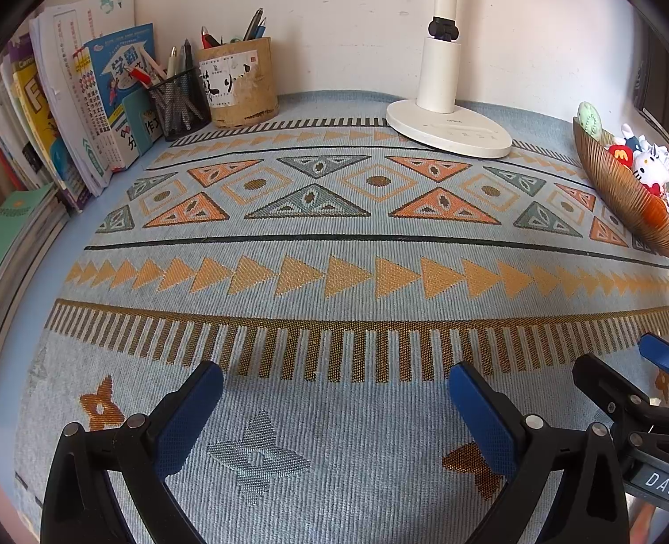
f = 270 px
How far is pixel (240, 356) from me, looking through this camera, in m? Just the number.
0.120
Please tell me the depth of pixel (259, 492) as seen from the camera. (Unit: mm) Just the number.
81
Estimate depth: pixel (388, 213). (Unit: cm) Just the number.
18.1
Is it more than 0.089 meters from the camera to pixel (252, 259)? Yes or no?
yes
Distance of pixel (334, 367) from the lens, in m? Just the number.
0.117
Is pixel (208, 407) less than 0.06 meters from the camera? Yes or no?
no
